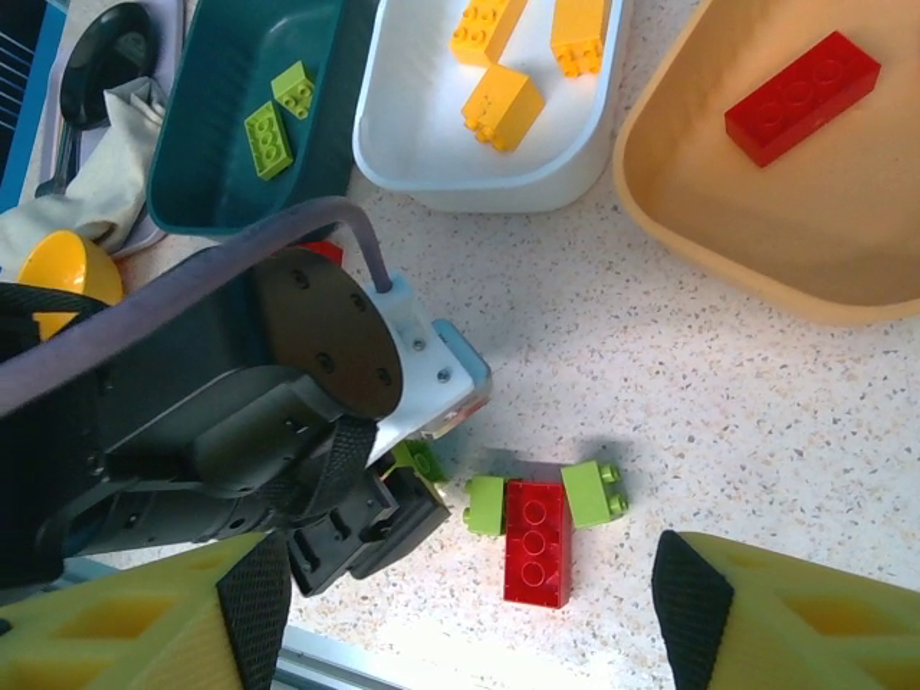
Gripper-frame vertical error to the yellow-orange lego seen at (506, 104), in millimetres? Up 55 mm.
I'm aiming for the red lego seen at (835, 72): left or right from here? Right.
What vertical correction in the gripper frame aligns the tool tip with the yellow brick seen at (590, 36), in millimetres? Up 93 mm.
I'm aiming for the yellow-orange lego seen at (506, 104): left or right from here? Right.
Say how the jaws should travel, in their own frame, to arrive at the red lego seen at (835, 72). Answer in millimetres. Right 186 mm; up 74 mm; forward 247 mm.
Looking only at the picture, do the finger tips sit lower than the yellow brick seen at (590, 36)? Yes.
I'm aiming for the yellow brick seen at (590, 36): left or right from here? Right.
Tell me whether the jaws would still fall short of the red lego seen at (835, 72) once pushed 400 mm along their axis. No.
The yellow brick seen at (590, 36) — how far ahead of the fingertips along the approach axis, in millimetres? About 317 mm.
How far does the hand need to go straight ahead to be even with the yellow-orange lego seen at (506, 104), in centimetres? About 31.6 cm.
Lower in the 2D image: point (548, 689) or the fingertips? Point (548, 689).
